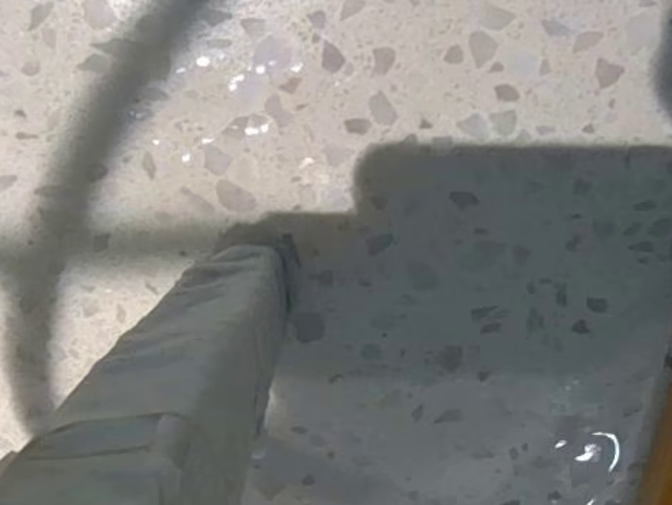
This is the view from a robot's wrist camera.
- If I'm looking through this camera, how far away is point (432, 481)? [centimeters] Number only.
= 14.4
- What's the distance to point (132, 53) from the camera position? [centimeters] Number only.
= 12.2
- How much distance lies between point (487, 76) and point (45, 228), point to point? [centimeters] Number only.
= 6.2
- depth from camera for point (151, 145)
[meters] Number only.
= 0.127
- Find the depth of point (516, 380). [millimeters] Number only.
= 134
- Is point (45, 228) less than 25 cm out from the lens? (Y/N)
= Y
